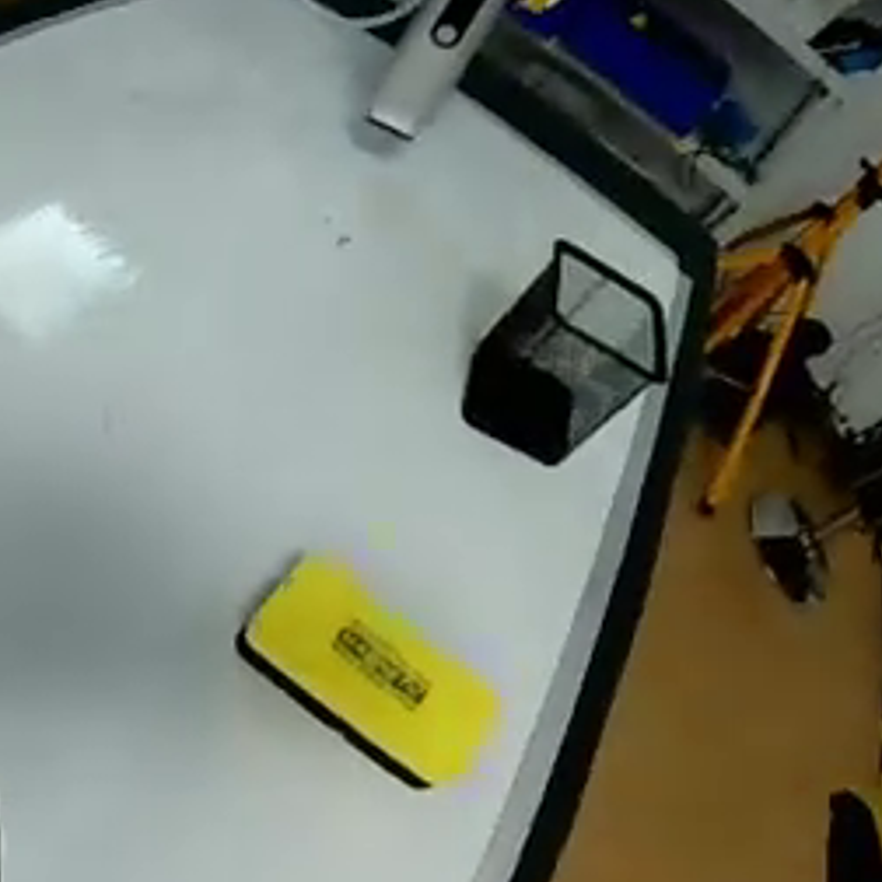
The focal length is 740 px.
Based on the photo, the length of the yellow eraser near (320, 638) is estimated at 11cm.
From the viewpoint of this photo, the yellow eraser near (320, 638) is 30cm away.
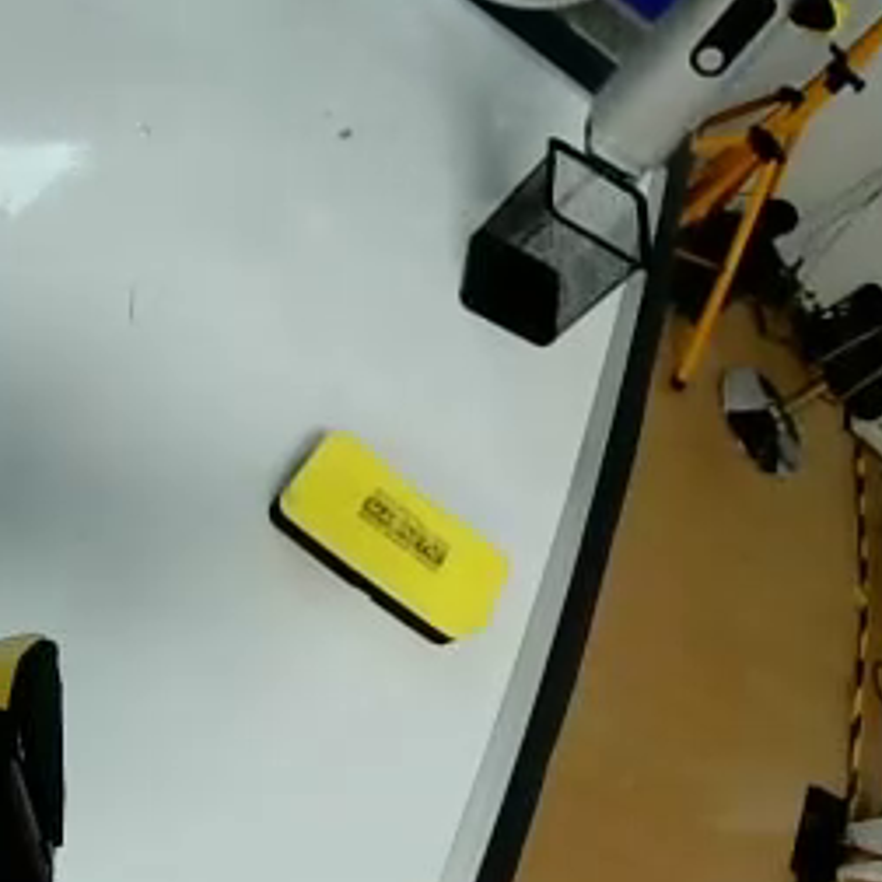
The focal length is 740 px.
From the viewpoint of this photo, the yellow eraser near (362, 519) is 33cm away.
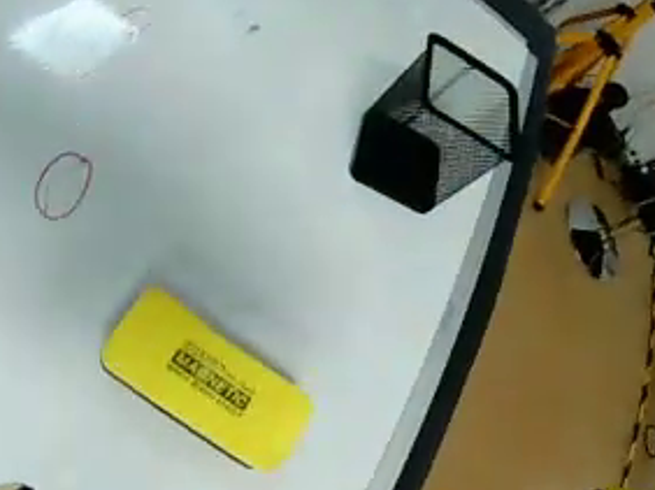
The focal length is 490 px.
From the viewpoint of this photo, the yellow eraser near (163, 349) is 24cm away.
